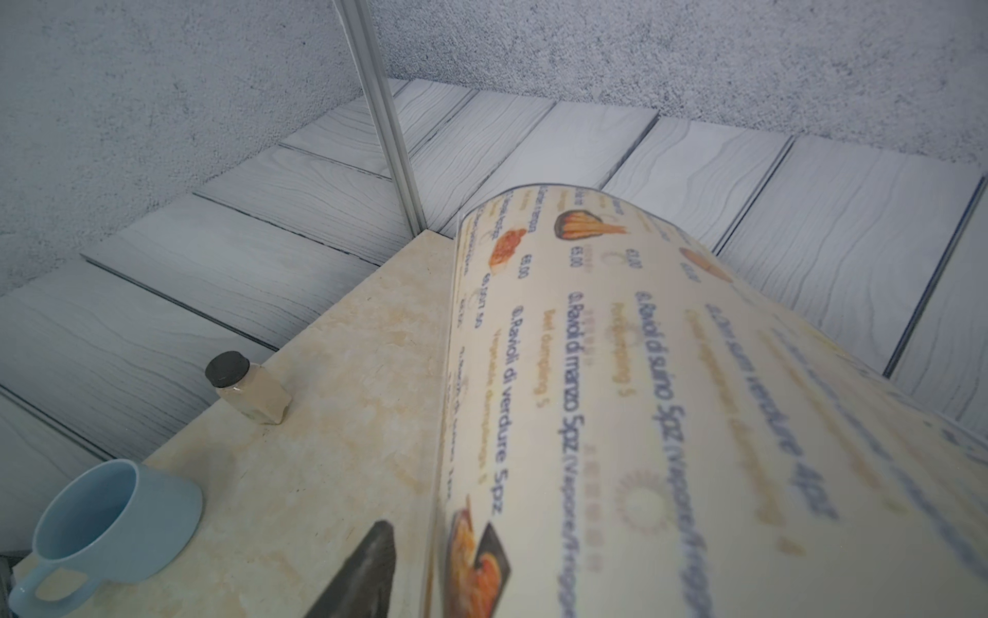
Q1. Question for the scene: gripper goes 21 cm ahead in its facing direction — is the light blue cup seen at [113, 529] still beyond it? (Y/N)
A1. N

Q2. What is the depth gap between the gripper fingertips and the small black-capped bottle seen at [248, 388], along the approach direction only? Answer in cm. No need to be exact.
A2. 27 cm

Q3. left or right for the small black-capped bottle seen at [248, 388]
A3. Left

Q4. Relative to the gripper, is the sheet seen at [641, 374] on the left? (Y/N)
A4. N

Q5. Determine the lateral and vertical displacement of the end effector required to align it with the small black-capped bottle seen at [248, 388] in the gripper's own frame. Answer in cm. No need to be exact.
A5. 28 cm to the left, 15 cm down

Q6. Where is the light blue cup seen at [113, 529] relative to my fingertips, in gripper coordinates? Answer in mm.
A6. 344 mm to the left, 204 mm down, 140 mm forward

